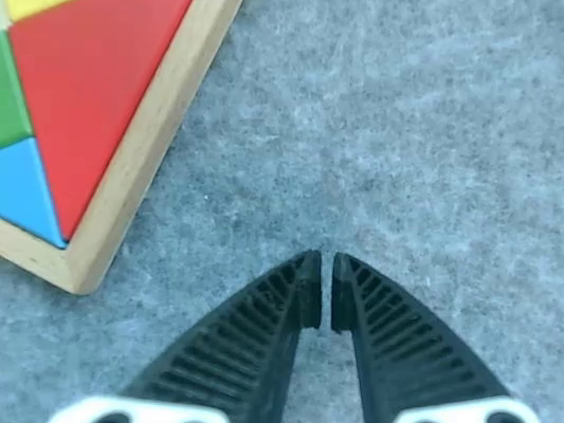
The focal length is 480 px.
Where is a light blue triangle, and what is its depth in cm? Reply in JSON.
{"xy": [26, 206], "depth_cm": 13.5}
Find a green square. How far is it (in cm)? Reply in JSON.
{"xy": [15, 121], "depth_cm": 13.9}
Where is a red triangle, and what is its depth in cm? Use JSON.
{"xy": [88, 55], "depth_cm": 14.0}
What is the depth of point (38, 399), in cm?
13.7
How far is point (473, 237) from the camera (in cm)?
13.6
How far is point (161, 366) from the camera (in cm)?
8.6
